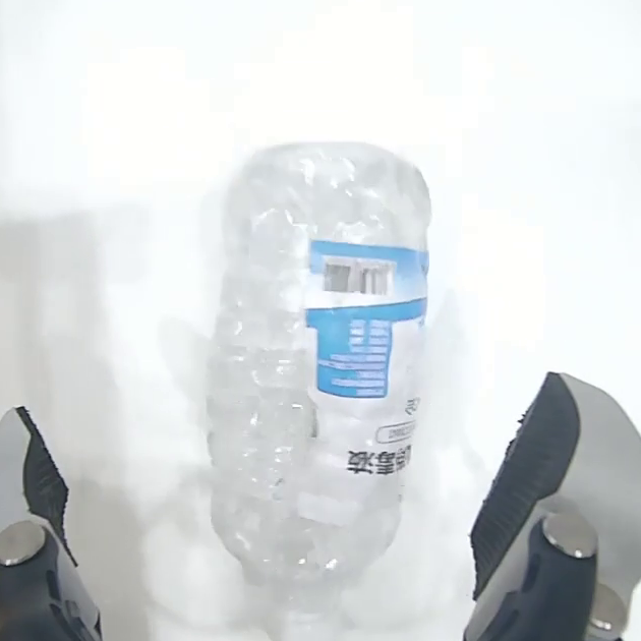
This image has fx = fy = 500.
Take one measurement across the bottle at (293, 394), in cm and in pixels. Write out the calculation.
Actual size ≈ 7.4 cm
Edges: (208, 389), (419, 403)
Apparent size = √((419 − 208)² + (403 − 389)²) = 211 px
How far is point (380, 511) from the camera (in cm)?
16.8
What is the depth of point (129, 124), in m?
0.204
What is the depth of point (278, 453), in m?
0.168
